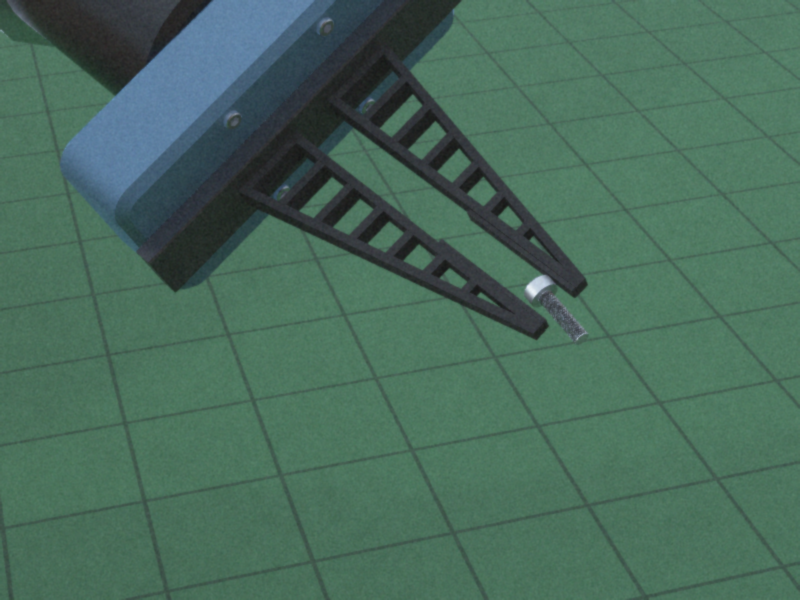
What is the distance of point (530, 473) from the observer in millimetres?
598

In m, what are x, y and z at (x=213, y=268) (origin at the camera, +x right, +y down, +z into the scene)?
(-0.051, -0.009, 0.435)

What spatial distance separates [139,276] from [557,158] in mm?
230

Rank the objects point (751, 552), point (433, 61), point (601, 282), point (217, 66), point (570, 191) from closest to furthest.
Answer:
1. point (217, 66)
2. point (751, 552)
3. point (601, 282)
4. point (570, 191)
5. point (433, 61)

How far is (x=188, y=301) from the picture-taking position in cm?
70.8

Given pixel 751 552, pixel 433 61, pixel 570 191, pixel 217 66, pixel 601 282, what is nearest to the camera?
pixel 217 66

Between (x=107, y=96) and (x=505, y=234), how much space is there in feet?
1.822

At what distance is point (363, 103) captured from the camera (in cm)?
43.9

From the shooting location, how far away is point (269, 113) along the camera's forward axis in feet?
1.356

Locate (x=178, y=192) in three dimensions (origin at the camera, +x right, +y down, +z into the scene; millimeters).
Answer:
(-56, -27, 406)

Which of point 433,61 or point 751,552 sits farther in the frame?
point 433,61

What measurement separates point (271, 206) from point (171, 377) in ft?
0.862

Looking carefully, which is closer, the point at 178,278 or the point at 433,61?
the point at 178,278

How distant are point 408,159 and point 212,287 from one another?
0.328 meters

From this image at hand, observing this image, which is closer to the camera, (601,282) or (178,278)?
(178,278)

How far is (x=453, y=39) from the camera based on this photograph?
962mm

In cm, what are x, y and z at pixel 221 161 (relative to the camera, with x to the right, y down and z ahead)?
(-4.6, -3.6, 41.1)

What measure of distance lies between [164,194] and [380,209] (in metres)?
0.055

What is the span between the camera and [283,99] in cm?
41.4

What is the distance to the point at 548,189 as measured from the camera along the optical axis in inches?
31.24

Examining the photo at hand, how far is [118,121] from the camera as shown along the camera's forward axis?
40.5 cm

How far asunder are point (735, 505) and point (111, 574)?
22.4 centimetres

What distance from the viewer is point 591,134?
84.6 centimetres
